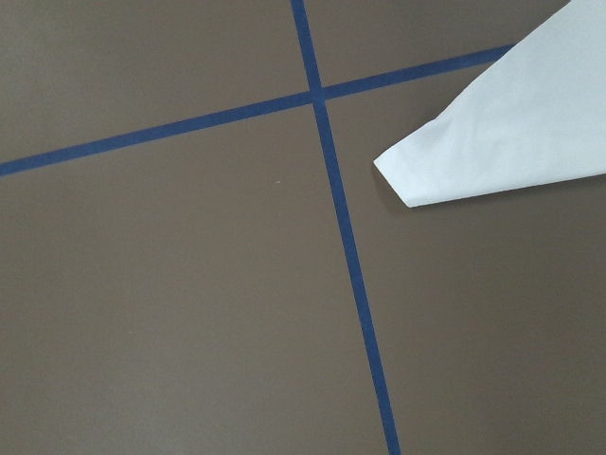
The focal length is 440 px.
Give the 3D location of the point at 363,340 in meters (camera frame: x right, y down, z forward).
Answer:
(0.049, 0.091, 0.365)

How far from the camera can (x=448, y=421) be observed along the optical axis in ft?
1.211

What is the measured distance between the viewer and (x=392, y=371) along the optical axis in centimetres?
36.6

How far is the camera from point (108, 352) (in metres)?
0.367

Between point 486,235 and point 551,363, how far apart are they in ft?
0.398

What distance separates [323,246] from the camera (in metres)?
0.359

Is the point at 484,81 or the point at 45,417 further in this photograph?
the point at 45,417

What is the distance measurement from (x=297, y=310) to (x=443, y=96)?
208mm

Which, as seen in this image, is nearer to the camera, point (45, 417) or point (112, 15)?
point (112, 15)

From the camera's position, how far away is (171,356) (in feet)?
1.204

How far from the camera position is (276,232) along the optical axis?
0.358 metres

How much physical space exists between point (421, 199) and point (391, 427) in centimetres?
19.2

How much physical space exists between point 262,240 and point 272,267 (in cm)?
2.4

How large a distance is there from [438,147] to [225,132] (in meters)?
0.168

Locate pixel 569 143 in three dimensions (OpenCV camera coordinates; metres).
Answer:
(0.209, -0.068, 0.345)

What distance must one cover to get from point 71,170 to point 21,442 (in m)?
0.236

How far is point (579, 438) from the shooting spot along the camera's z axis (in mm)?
369

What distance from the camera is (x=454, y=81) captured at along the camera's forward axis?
0.348m

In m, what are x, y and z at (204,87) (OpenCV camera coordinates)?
(-0.079, -0.113, 0.349)

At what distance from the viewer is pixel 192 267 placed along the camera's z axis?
36.1cm
